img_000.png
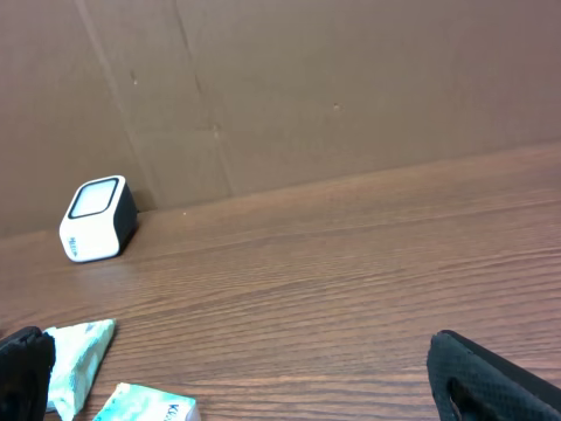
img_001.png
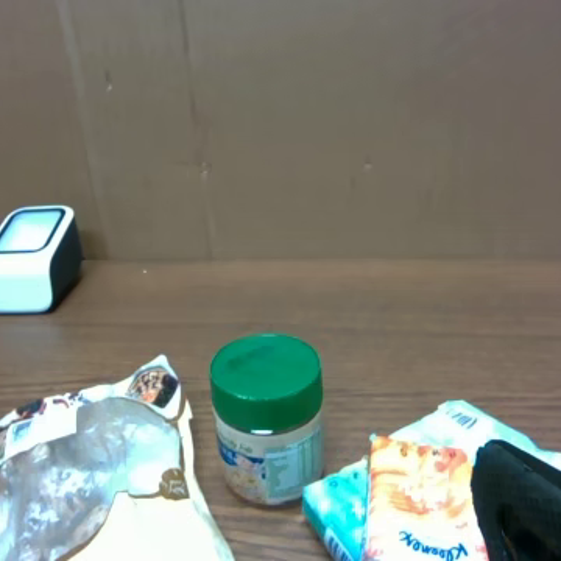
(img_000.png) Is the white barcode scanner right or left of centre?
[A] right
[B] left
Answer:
B
